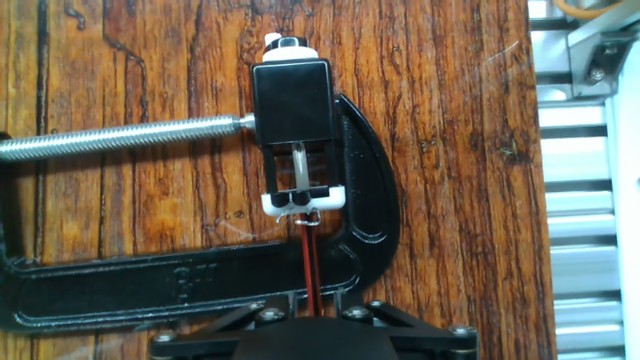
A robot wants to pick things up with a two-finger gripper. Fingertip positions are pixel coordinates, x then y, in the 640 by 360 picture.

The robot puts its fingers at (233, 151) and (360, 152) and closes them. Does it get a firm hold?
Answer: Yes

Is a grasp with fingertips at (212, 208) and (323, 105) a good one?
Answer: No

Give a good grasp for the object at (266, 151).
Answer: [[241, 138], [352, 129]]

